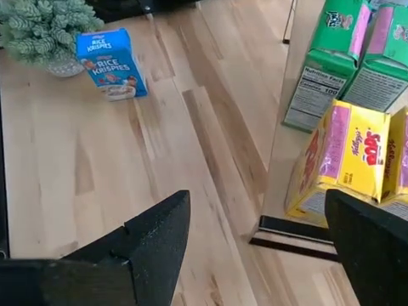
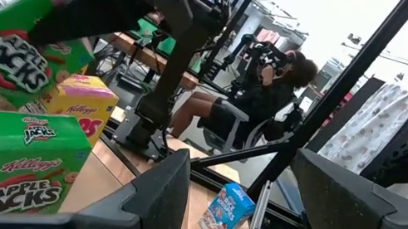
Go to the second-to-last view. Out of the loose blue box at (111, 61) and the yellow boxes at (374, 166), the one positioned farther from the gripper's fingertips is the loose blue box.
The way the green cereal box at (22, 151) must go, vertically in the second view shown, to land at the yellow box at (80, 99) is up.
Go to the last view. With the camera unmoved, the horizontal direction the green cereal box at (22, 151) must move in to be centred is right.
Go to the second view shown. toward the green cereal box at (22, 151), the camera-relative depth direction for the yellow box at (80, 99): closer
